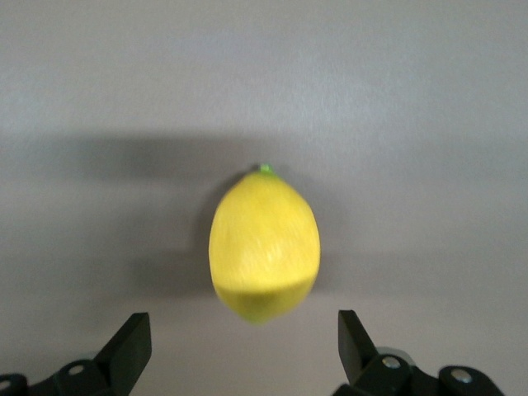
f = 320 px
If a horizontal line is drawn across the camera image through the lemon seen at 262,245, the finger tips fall below it.
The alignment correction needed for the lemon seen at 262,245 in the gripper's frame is 0.009 m right and 0.038 m up.
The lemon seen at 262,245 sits 0.156 m from the camera.
